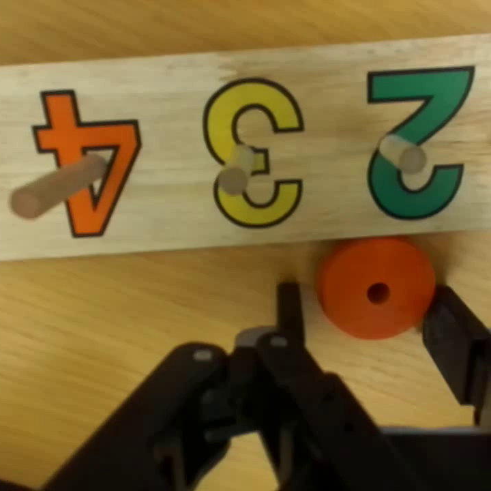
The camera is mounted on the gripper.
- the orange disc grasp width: 1.5 inches
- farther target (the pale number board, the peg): The pale number board
